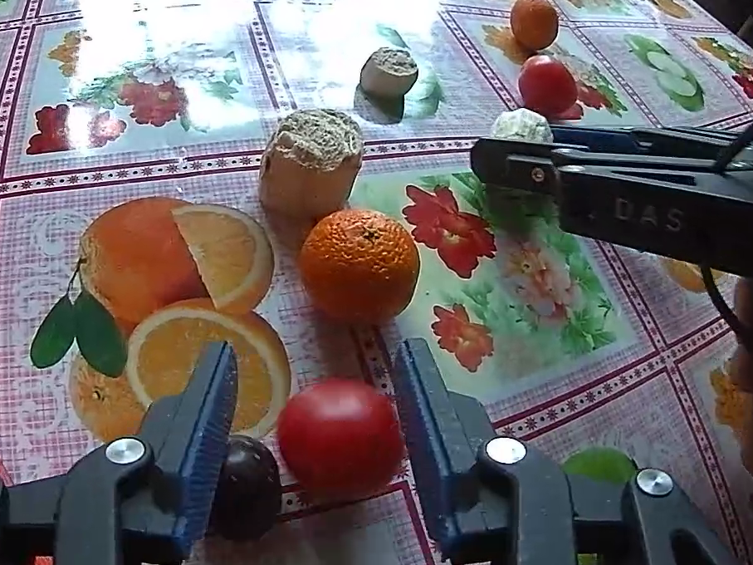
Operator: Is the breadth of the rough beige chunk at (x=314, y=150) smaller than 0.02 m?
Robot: nope
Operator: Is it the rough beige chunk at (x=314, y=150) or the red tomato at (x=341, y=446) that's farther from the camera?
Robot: The rough beige chunk.
